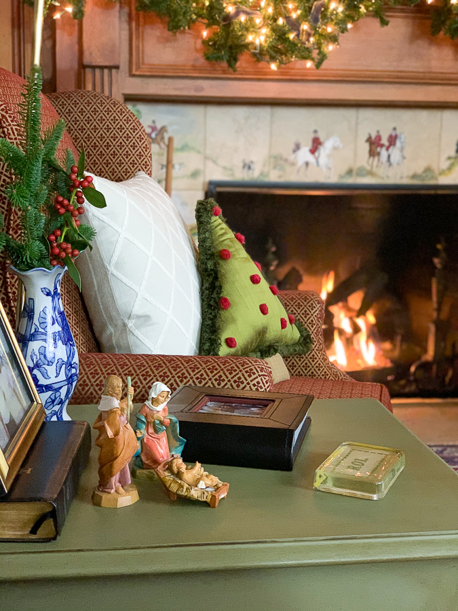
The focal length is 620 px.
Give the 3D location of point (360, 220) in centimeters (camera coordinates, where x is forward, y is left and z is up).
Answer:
(265, -56, 36)

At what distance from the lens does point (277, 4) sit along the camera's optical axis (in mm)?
2111

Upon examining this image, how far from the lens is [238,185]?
2.53 metres

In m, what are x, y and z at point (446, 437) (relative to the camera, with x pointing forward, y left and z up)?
(2.45, -0.85, -0.52)

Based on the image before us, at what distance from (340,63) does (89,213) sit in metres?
1.53

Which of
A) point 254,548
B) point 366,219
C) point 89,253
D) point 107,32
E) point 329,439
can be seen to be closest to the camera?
point 254,548

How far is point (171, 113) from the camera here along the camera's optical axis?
8.00 feet

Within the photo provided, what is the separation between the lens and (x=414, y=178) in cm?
262

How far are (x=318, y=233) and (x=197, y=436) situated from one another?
1.95 metres

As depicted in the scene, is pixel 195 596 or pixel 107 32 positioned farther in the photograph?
pixel 107 32

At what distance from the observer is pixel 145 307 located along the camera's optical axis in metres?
1.26

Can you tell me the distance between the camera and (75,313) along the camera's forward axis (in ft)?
4.21

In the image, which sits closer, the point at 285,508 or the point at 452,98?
the point at 285,508

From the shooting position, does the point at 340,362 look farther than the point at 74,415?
Yes

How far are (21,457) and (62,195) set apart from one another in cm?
37

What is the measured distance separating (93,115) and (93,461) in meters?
1.10

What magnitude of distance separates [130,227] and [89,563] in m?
0.80

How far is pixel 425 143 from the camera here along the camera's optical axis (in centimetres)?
259

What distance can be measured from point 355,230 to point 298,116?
20.9 inches

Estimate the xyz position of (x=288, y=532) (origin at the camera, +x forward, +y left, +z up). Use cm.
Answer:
(62, -6, -23)

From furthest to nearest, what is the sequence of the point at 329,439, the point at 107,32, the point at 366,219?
the point at 366,219 → the point at 107,32 → the point at 329,439

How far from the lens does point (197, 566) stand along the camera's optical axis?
1.94ft

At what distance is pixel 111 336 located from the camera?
50.4 inches
